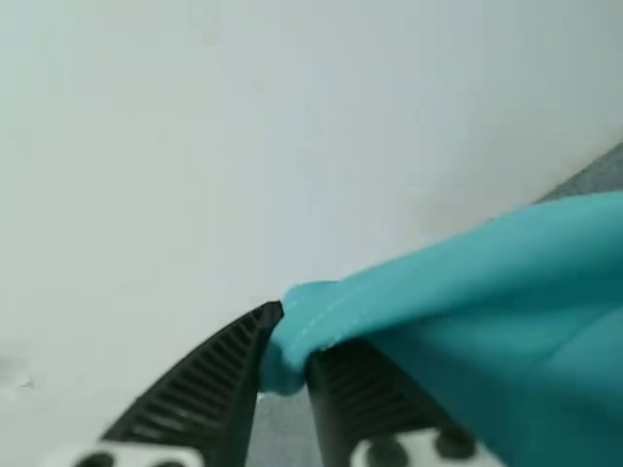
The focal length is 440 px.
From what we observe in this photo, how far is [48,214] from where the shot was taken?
1.155ft

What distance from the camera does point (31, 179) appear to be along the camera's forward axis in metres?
0.336

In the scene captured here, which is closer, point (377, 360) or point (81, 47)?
point (377, 360)

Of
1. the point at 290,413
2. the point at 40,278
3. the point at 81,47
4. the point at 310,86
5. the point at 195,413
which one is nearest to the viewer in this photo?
the point at 195,413

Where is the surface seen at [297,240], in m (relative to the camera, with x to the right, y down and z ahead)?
(-0.012, 0.005, 0.409)

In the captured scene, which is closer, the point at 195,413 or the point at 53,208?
the point at 195,413

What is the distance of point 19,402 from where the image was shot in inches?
17.35

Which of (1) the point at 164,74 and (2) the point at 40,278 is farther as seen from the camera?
(2) the point at 40,278

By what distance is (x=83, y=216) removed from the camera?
36.0cm

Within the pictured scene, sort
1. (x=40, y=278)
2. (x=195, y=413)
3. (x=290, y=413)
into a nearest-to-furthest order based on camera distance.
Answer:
(x=195, y=413) < (x=40, y=278) < (x=290, y=413)

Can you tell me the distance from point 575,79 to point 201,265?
372mm

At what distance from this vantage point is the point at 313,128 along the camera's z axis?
1.190 feet

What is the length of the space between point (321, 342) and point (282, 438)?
34.8 centimetres

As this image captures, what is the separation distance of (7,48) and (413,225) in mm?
348

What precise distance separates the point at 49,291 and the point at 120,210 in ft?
0.337

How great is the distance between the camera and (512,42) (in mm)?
362

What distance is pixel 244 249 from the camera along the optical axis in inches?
15.88

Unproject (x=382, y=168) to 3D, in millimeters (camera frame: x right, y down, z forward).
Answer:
(64, -59, 391)

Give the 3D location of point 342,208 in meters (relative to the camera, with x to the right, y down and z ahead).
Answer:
(0.029, -0.024, 0.401)

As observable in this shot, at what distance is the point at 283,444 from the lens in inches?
16.26

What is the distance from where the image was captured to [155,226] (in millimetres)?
377

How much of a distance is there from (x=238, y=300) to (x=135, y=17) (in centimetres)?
25.2

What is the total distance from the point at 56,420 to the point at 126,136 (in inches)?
12.68
